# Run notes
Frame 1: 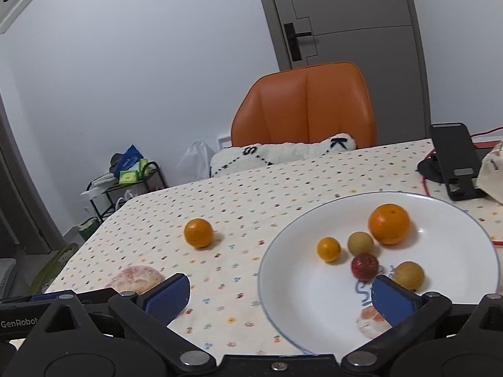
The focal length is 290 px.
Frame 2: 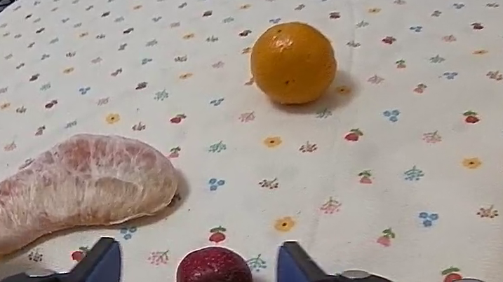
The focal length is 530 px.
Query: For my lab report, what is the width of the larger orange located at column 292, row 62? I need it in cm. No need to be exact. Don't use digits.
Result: Four centimetres.
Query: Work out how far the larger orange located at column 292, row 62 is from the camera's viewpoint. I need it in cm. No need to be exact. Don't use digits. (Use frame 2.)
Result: Twenty-three centimetres.
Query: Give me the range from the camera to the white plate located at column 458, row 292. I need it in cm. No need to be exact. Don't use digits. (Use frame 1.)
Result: Nineteen centimetres.
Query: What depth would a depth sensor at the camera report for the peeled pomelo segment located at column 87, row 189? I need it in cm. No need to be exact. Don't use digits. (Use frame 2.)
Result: Twenty-one centimetres.
